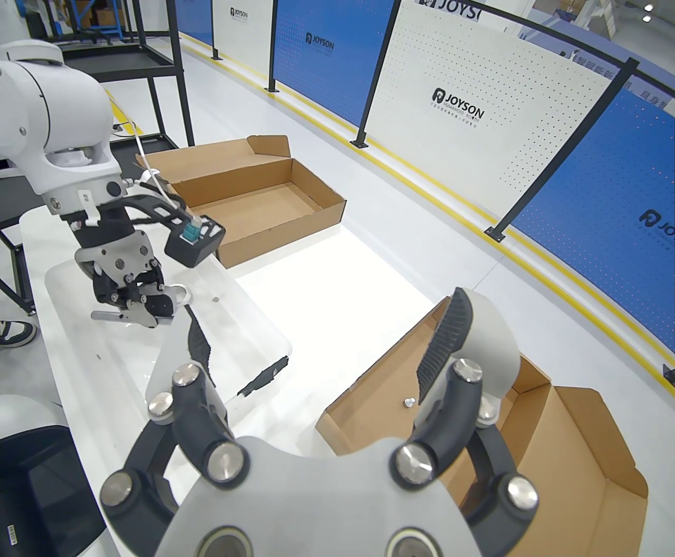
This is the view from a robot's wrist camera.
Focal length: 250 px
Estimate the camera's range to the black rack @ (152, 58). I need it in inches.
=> 28.7
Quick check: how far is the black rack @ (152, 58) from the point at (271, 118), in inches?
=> 57.6
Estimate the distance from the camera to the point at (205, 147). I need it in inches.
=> 27.7
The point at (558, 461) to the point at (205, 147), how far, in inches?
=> 38.7
